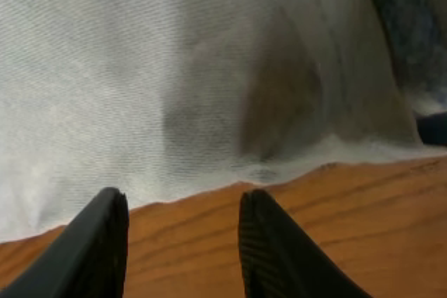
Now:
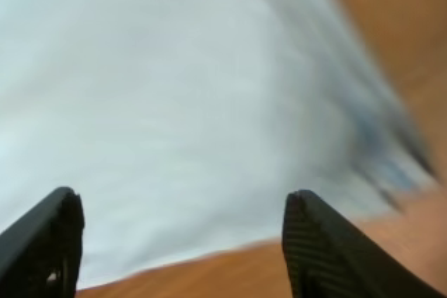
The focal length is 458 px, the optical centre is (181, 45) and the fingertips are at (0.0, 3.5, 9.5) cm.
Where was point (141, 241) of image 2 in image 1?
[42, 189]
